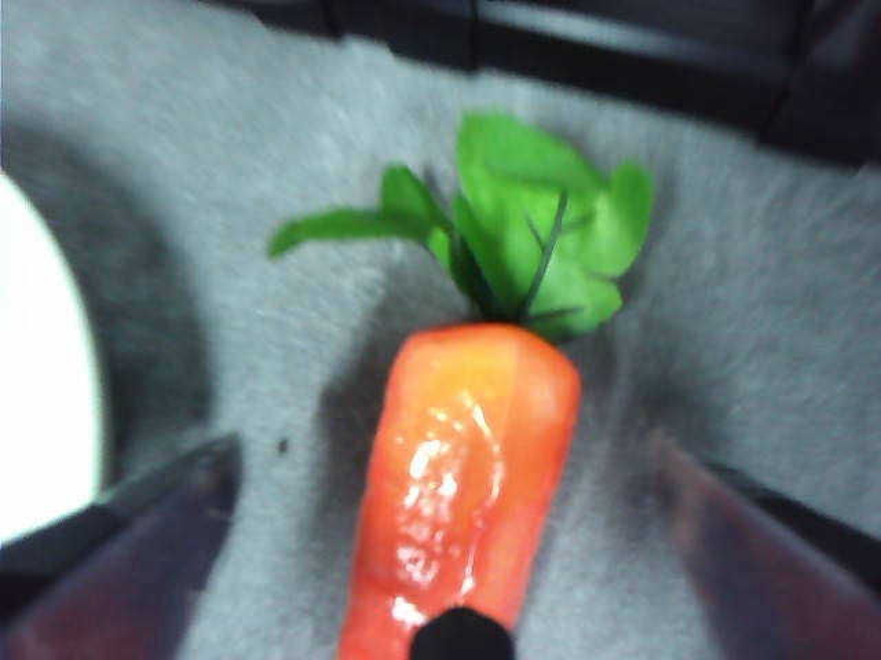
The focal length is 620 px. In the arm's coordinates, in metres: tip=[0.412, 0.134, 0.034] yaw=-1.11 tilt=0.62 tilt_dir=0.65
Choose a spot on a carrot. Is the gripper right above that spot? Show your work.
Carrot: pixel (461, 481)
Spot straight below the gripper: (450, 447)
Error right in the picture: about 0.005 m
Error up in the picture: about -0.008 m
Picture right, in the arm's axes = (cos(yaw), sin(yaw)) = (cos(-1.11), sin(-1.11)) = (0.445, -0.896)
Picture up, in the arm's axes = (-sin(yaw), cos(yaw)) = (0.896, 0.445)
Move = error right * picture right + error up * picture up = 0.005 * (0.445, -0.896) + (-0.008) * (0.896, 0.445) = (-0.005, -0.008) m
Goal = tip + move = (0.412, 0.134) + (-0.005, -0.008) = (0.407, 0.126) m
Length of the move = sqrt((-0.005)^2 + (-0.008)^2) = 0.009 m
Lined up (within 0.02 m)? 0.009 < 0.02, so yes
